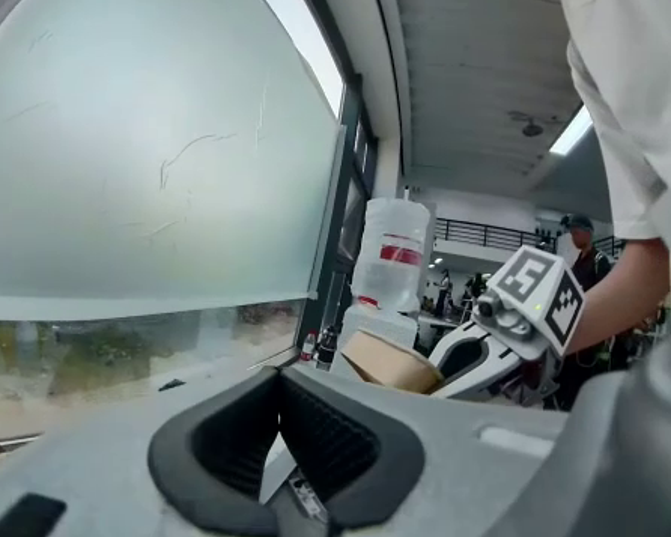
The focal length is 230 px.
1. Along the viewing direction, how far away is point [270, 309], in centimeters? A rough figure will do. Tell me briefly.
Maybe 115cm.
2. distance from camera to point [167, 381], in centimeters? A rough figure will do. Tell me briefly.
Somewhere near 59cm.
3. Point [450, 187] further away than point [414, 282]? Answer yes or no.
Yes.
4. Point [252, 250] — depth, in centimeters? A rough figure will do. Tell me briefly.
Close to 86cm.
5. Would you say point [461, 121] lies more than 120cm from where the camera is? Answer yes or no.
Yes.
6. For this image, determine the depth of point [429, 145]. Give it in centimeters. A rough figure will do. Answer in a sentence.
It's roughly 295cm from the lens.
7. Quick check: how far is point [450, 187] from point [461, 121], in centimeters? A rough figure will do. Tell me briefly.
Approximately 132cm.
